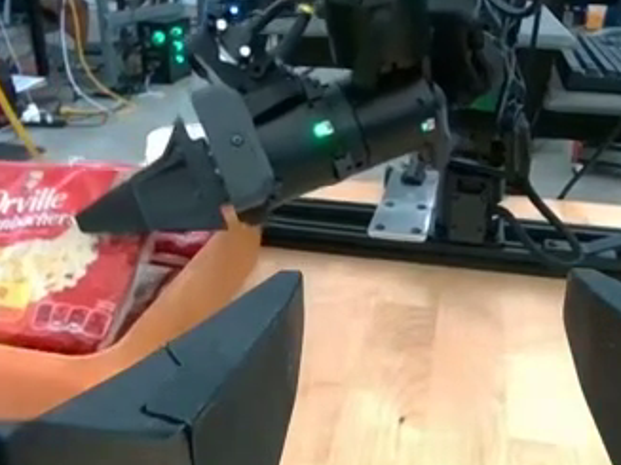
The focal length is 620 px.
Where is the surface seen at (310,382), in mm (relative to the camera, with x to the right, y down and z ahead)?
(1, 92, 385)

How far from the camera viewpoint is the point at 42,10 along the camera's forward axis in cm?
429.6

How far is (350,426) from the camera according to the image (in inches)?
13.78

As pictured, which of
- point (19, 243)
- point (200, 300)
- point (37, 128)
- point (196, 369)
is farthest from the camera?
point (37, 128)

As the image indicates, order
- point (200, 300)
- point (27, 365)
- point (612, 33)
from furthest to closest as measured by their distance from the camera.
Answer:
point (612, 33) > point (200, 300) > point (27, 365)

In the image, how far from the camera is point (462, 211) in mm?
502

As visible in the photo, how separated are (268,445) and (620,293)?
56 mm

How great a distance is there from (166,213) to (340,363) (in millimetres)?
152

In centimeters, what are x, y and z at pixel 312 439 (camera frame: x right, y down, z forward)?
(0.2, 11.2, 34.2)

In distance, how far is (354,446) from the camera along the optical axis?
33.5cm

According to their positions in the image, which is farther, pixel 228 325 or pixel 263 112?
pixel 263 112

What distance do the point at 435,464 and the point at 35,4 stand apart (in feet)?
15.051

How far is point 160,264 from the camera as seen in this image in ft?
1.372

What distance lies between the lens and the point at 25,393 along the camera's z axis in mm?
323

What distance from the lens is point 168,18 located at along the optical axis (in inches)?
184.65

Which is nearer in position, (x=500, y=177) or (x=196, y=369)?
(x=196, y=369)

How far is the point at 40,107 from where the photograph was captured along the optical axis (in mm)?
3968

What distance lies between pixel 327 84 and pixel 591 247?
282 mm

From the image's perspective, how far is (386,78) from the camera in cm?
32.8

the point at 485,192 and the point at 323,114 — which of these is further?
the point at 485,192

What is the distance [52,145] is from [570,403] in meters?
3.499

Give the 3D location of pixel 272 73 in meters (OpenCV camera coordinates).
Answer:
(-0.020, -0.086, 0.333)

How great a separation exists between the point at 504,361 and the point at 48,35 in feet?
15.388
